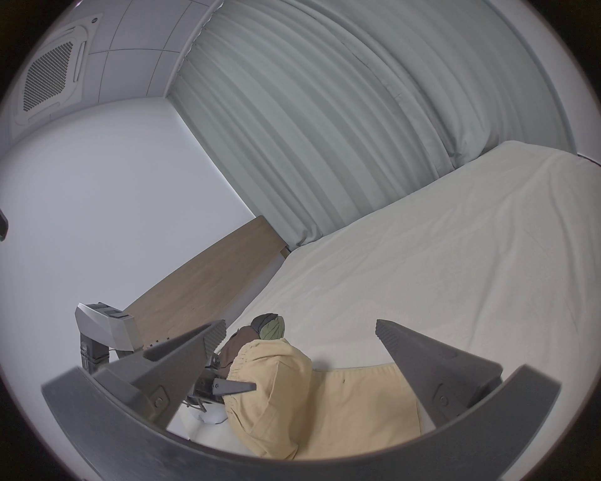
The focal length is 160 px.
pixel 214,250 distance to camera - 109.4 centimetres.
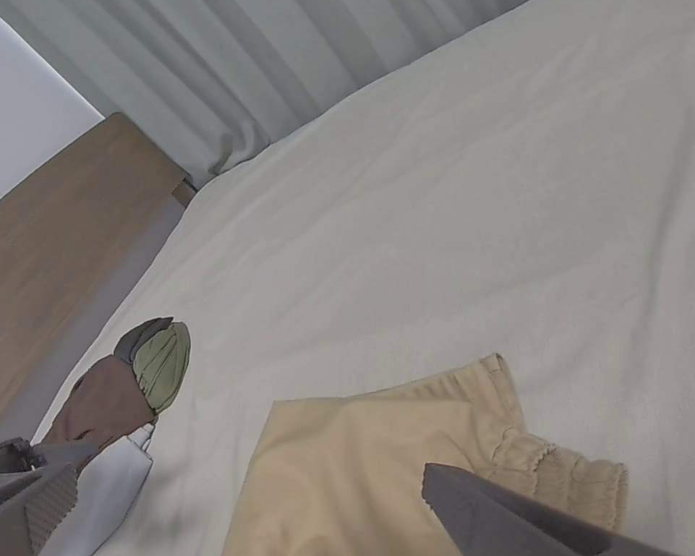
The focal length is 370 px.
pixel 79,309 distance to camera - 89.2 centimetres.
